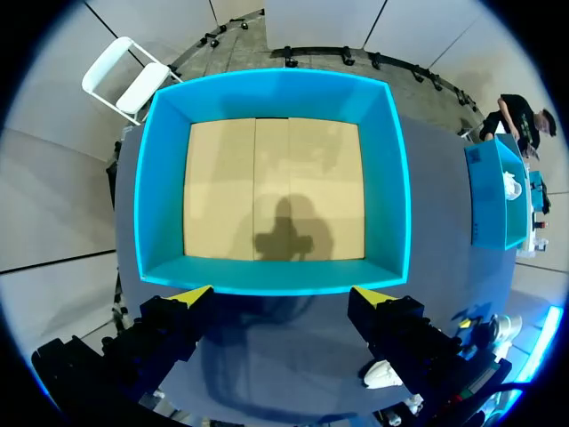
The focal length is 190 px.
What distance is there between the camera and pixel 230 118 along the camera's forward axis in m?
0.34

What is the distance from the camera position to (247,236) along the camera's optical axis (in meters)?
0.34

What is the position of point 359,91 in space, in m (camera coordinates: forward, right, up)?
(0.231, 0.121, 0.201)

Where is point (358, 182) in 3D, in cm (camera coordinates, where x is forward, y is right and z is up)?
(34.1, 14.7, 6.8)

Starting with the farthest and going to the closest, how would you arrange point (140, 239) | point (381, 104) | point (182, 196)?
1. point (182, 196)
2. point (381, 104)
3. point (140, 239)

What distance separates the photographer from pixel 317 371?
1.126 ft

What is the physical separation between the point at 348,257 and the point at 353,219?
74mm

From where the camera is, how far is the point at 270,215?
13.38 inches

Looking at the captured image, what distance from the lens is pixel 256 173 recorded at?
33.9cm

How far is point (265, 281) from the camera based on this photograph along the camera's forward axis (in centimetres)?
23.0

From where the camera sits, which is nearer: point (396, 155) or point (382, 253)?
point (396, 155)

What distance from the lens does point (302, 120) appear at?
1.109 feet

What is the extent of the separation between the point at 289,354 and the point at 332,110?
51.5cm

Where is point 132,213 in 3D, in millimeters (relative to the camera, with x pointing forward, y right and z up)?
(342, -357, 11)

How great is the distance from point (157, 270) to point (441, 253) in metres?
0.60

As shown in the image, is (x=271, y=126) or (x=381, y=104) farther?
(x=271, y=126)

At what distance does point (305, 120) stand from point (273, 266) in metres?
0.28

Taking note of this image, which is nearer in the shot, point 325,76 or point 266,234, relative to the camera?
point 325,76

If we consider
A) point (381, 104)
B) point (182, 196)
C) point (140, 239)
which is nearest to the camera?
point (140, 239)

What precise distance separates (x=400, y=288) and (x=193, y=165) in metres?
0.52

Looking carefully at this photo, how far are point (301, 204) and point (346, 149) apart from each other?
0.14 meters

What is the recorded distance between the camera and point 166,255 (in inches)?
10.77

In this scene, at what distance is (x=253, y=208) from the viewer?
340 mm
